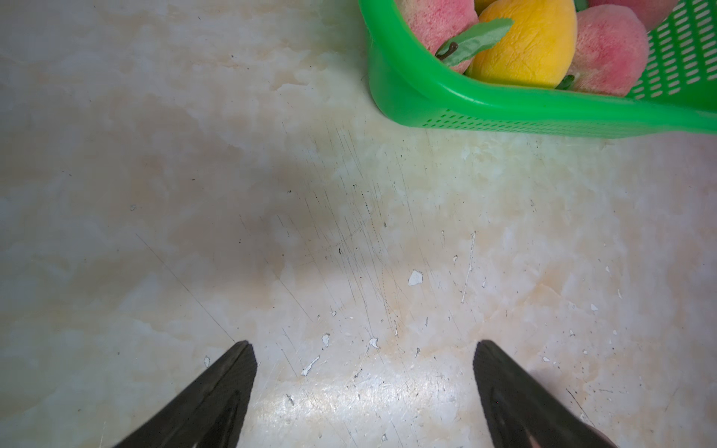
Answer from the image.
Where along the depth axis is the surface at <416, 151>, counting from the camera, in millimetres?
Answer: Roughly 211 millimetres from the viewpoint.
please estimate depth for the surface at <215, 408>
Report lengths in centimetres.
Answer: 7.6 centimetres, roughly.
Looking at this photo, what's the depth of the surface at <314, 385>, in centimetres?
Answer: The surface at <314, 385> sits about 17.1 centimetres away.
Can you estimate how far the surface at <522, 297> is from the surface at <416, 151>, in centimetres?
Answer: Straight line: 15.6 centimetres.
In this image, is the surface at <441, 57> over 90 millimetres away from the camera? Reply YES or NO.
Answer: YES.
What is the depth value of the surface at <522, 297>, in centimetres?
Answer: The depth is 22.5 centimetres.
